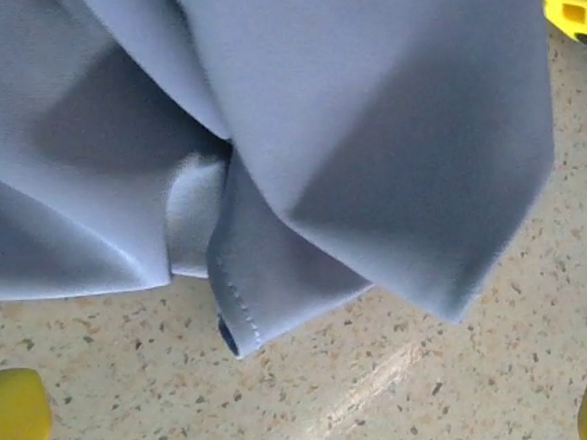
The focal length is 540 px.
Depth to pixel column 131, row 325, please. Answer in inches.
roughly 7.0 in

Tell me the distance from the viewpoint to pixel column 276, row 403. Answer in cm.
roughly 19.0 cm

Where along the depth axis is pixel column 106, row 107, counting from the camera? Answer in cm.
roughly 13.8 cm

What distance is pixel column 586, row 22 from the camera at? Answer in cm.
roughly 21.6 cm

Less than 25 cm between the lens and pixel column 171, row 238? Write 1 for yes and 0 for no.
1

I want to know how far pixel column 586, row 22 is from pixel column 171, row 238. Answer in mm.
roughly 186 mm

